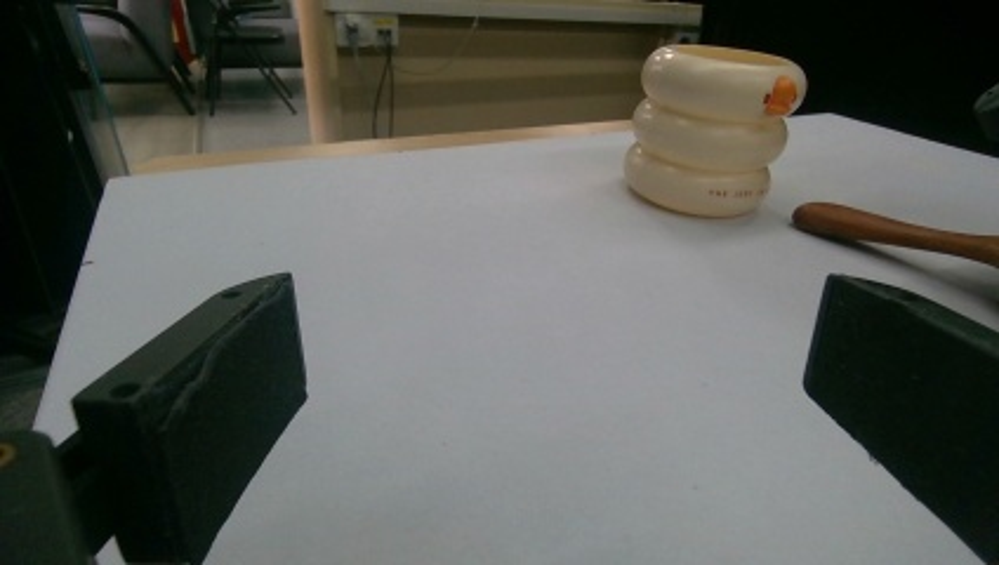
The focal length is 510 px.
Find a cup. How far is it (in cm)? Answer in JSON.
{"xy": [712, 130], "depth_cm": 32.1}
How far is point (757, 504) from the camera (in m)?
0.16
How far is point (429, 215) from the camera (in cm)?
33.0
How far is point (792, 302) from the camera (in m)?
0.27
